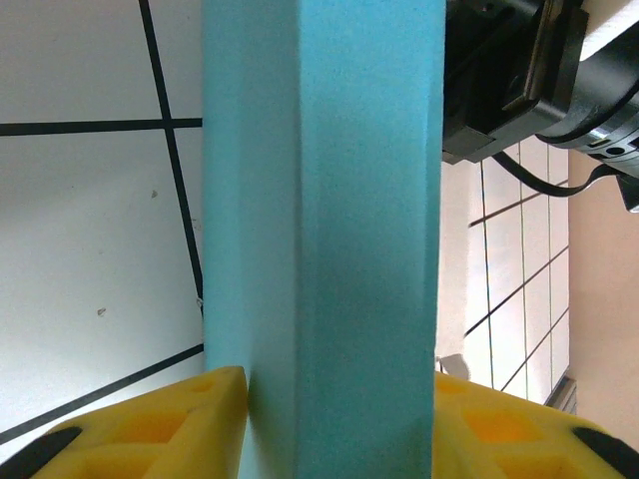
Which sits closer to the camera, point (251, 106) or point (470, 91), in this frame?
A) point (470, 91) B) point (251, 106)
B

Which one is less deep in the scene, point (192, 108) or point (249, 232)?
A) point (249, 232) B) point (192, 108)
A

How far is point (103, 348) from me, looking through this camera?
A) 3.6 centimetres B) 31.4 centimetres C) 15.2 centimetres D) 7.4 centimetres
C

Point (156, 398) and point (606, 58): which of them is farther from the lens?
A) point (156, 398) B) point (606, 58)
B

